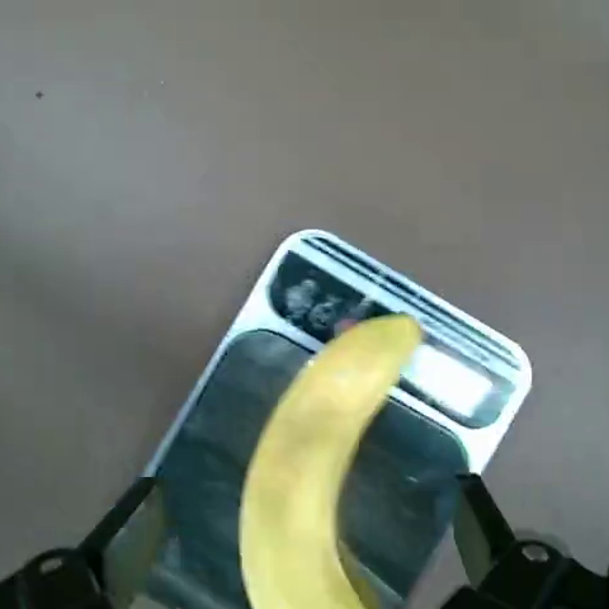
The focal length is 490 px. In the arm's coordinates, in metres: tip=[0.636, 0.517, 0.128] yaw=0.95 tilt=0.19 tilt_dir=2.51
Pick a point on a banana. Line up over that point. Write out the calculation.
Banana: at (314, 470)
Where the gripper would land: (321, 442)
Gap right in the image ≈ -0.003 m
Gap up in the image ≈ -0.012 m
Image right, in the arm's axes = (cos(yaw), sin(yaw)) = (cos(0.95), sin(0.95)) = (0.582, 0.813)
Image up, in the arm's axes = (-sin(yaw), cos(yaw)) = (-0.813, 0.582)
Move = gap right × image right + gap up × image up = -0.003 × (0.582, 0.813) + (-0.012) × (-0.813, 0.582) = (0.008, -0.009) m
New position = tip + move = (0.636, 0.517) + (0.008, -0.009) = (0.644, 0.508) m
Distance to move = √(0.008² + (-0.009)²) = 0.012 m
Lined up before moving (within 0.02 m)? 0.012 < 0.02, so yes
